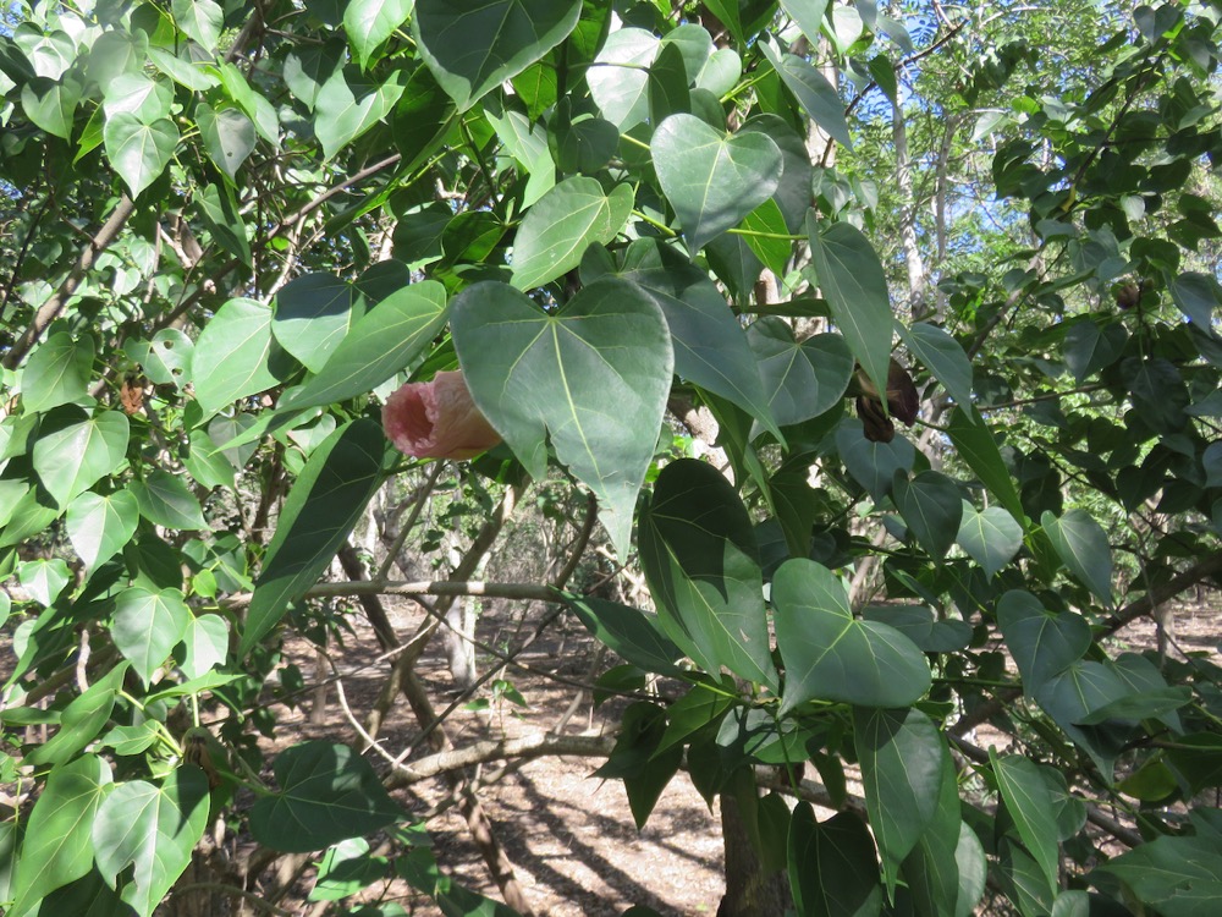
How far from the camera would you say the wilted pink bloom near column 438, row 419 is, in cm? Its depth is about 61 cm.
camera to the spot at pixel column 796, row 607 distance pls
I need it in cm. Roughly 70 cm.
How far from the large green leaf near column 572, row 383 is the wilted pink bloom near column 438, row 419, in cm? Close to 14 cm.
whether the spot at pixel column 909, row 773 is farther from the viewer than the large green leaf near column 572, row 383 yep
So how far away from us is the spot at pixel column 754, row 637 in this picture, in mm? 631 mm from the camera.
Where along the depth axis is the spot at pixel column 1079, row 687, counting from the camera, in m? That's 0.91 m.
